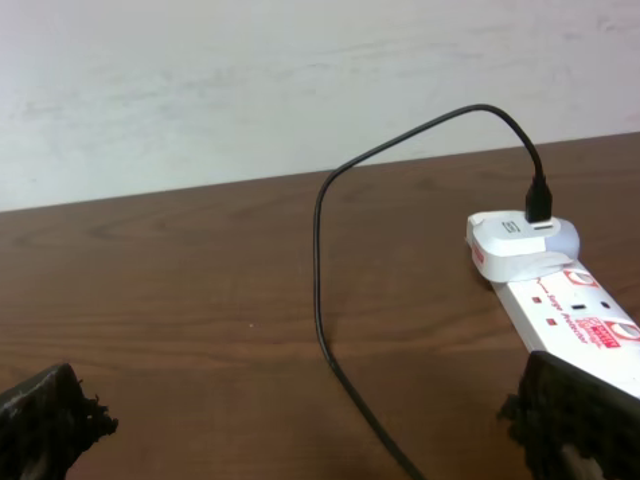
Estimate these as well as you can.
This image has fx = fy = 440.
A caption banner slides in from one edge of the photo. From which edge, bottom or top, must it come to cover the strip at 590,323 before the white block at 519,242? bottom
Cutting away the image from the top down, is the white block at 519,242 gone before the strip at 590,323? yes
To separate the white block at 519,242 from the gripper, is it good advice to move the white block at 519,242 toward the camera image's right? yes
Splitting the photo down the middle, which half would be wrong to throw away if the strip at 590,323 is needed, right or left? right
